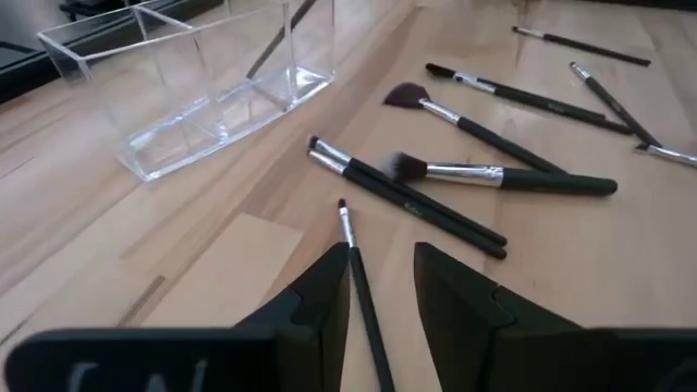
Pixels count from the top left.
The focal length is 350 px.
Question: Give me the side offset to the fan-tipped brush located at (469, 122), measured from the fingertips. Tell me briefly.
Answer: My estimate is 76 mm right.

Question: Depth to the fluffy grey-tipped brush located at (501, 175), please. Tell me briefly.
Answer: Close to 212 mm.

Question: Would lining up on the fluffy grey-tipped brush located at (501, 175) mean heading right? True or false?
Answer: true

Question: Approach-axis distance from fingertips to the fan-tipped brush located at (469, 122), please. Tell me briefly.
Answer: Roughly 165 mm ahead of the tips.

